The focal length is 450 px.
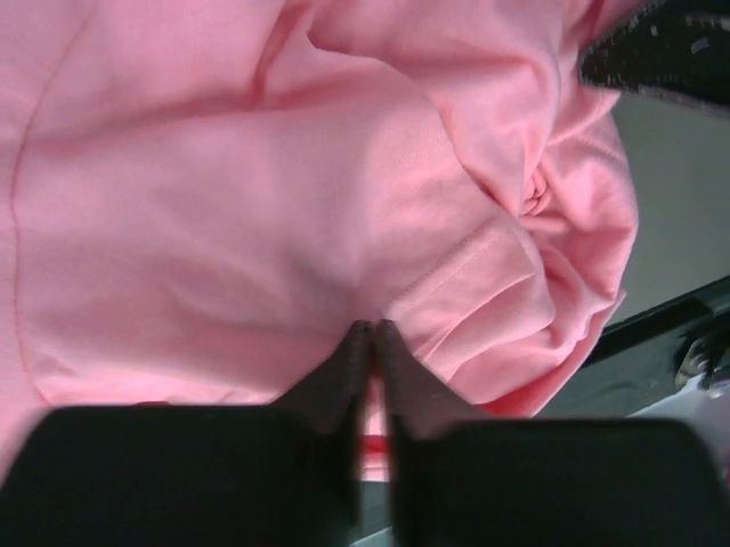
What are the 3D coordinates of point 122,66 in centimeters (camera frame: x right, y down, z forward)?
(-6.5, -5.4, 11.5)

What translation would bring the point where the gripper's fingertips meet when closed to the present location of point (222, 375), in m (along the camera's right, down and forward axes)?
(-0.051, 0.015, 0.002)

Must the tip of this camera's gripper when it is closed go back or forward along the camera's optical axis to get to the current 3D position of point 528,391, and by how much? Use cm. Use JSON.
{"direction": "forward", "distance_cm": 5.1}

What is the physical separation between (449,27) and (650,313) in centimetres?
29.8

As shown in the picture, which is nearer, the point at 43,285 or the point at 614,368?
the point at 43,285

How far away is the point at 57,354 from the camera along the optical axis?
143mm

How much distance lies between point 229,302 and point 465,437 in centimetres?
12.9

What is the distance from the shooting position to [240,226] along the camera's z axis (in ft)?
0.461

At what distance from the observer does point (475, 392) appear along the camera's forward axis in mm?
194

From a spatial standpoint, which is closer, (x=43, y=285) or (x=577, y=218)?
(x=43, y=285)

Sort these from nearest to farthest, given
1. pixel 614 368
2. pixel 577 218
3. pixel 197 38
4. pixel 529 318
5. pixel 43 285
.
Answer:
pixel 197 38 < pixel 43 285 < pixel 529 318 < pixel 577 218 < pixel 614 368

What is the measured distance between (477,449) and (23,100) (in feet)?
0.461

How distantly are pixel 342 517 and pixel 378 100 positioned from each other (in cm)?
10.5

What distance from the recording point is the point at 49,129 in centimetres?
11.9

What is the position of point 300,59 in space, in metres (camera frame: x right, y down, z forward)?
(-0.020, -0.060, 0.123)

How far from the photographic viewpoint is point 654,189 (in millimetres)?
235

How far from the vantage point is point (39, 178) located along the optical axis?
0.122m

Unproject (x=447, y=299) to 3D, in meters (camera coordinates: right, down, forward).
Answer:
(0.026, 0.008, 0.152)

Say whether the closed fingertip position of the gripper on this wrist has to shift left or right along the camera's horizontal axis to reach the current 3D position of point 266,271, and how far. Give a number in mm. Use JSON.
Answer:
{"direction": "left", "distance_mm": 35}

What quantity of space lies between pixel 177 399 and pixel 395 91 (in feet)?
0.430

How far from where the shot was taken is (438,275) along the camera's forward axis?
14.8 centimetres

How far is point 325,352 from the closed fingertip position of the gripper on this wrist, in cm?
1.9

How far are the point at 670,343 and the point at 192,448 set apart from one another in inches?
16.47

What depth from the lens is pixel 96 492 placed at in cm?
3.1

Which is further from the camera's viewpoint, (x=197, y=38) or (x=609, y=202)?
(x=609, y=202)

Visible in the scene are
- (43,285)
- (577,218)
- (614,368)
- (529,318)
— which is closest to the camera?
(43,285)

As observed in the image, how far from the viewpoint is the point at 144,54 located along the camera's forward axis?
11.5cm
